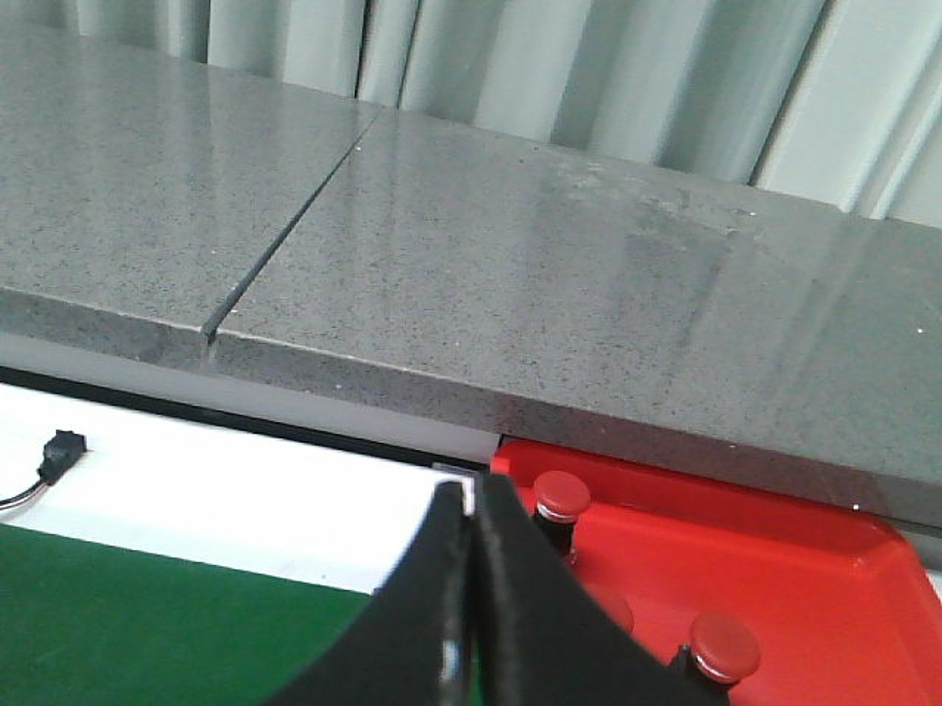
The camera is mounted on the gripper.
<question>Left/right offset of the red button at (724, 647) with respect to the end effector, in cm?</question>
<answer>13.4 centimetres right.</answer>
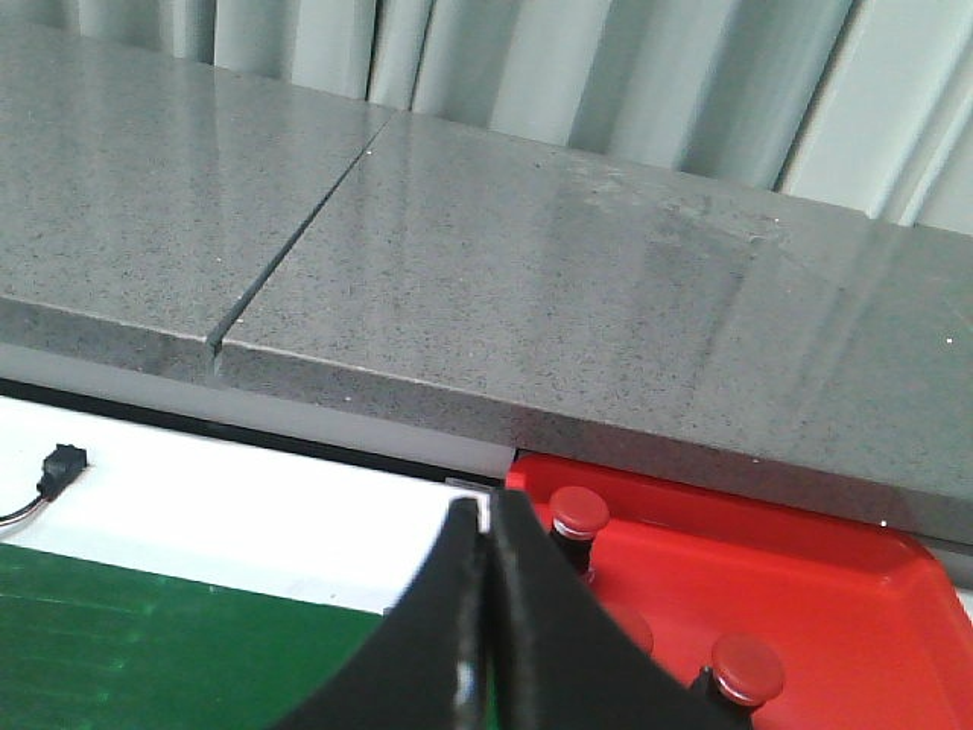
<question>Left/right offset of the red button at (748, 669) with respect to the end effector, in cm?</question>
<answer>13.4 centimetres right.</answer>
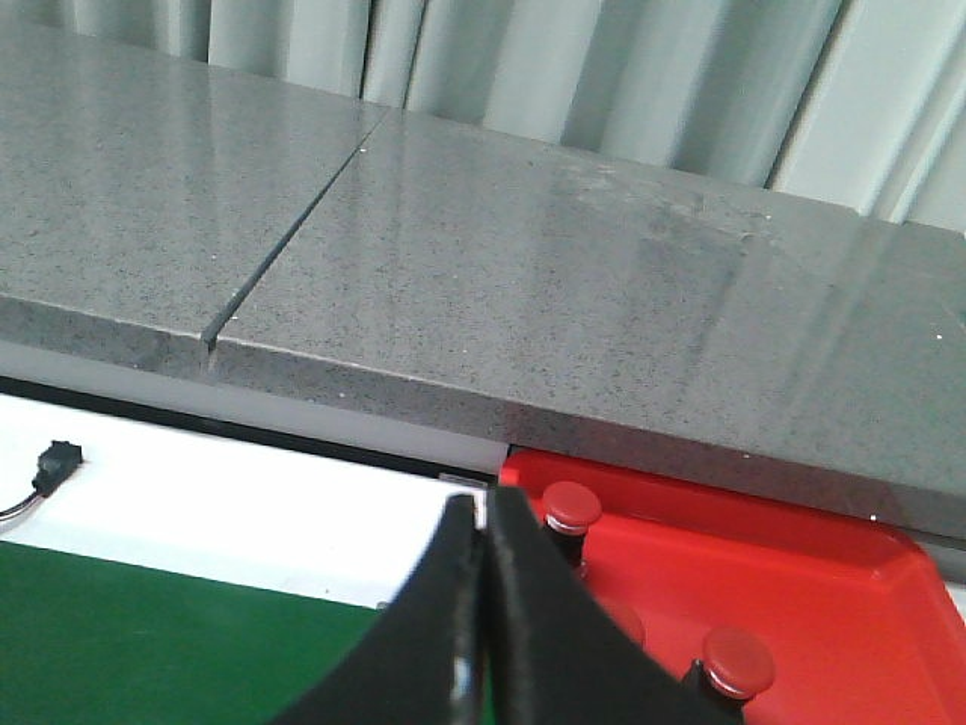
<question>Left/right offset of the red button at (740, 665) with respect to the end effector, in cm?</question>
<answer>13.2 centimetres right.</answer>
